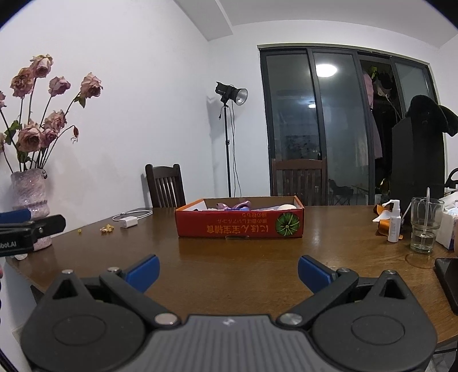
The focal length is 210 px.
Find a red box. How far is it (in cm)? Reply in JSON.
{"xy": [239, 221], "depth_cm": 50.9}
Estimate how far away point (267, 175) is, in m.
2.160
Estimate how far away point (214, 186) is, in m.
2.308
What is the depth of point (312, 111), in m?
2.031
